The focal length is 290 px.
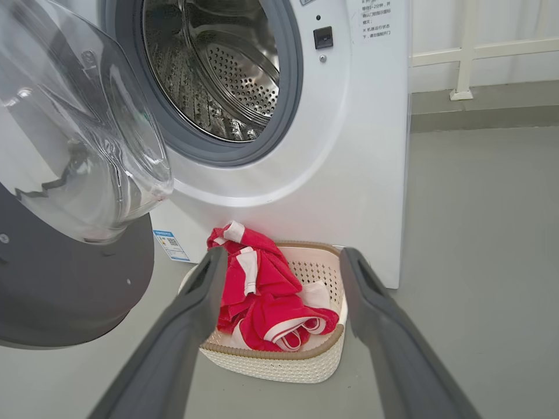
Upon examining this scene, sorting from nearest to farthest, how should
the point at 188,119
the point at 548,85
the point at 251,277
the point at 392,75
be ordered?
the point at 392,75 → the point at 251,277 → the point at 188,119 → the point at 548,85

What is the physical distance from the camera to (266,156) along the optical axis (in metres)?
0.479

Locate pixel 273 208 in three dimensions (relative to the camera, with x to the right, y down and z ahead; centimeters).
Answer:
(-1.0, -0.2, 52.1)

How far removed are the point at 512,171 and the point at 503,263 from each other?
0.345 metres

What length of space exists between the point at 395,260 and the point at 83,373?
0.664 meters

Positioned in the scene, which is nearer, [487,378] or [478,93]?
[487,378]

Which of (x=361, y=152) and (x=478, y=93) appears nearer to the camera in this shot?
(x=361, y=152)

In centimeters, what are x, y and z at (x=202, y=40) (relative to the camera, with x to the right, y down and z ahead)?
(-18.7, -41.4, 68.8)

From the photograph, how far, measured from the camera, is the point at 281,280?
0.487 meters

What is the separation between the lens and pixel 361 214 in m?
0.464

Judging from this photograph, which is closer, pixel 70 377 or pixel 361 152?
pixel 361 152

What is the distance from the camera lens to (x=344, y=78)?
0.359 metres

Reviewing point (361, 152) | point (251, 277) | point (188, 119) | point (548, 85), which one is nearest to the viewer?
point (361, 152)

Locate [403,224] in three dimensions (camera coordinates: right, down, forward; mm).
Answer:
(194, 23, 454)

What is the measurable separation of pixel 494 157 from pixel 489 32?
1.526ft

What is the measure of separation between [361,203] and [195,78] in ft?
1.764

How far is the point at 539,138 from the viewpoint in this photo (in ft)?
2.782

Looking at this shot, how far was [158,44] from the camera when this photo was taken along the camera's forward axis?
21.52 inches

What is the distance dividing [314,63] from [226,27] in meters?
0.427

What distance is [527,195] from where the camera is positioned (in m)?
0.689

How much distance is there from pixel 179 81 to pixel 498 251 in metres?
0.785

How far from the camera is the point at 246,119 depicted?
79.4cm

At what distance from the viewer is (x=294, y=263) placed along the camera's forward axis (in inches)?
22.32
